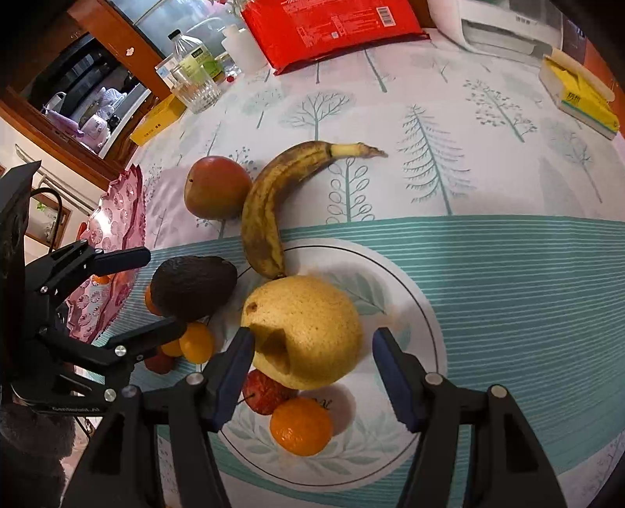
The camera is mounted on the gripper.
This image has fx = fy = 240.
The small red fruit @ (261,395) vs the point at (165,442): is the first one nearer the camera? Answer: Yes
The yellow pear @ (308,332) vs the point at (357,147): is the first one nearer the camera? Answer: Yes
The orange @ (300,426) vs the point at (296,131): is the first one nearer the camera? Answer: Yes
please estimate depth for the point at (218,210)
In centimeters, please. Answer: 19.7cm
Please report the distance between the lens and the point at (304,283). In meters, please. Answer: 0.124m
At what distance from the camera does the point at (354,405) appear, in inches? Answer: 5.5in
